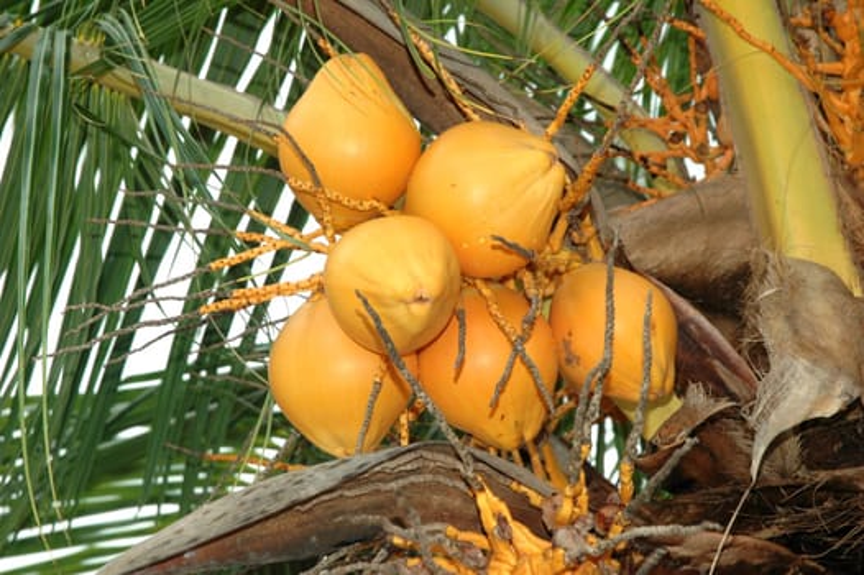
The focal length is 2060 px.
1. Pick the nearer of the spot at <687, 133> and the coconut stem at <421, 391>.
The coconut stem at <421, 391> is nearer.
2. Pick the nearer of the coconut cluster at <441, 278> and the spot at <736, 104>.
The coconut cluster at <441, 278> is nearer.
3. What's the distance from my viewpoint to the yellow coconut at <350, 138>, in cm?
It's 266.2 centimetres away.
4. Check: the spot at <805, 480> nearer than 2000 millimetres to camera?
Nope.
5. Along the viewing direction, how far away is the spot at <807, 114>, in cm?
284.4 centimetres, roughly.
